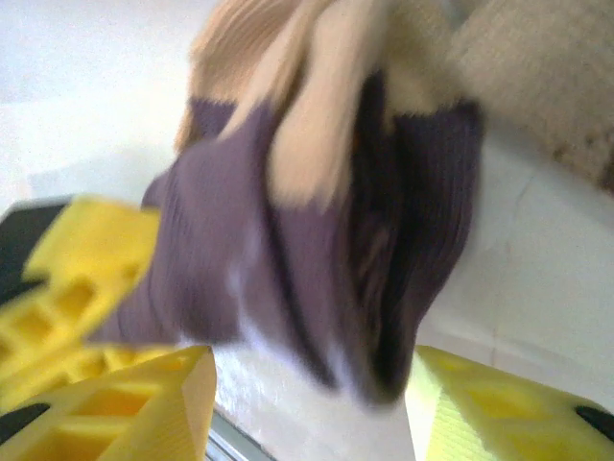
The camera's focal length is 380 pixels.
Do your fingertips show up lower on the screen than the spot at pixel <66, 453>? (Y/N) N
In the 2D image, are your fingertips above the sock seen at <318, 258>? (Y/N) N
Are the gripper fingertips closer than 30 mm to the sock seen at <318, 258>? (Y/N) N
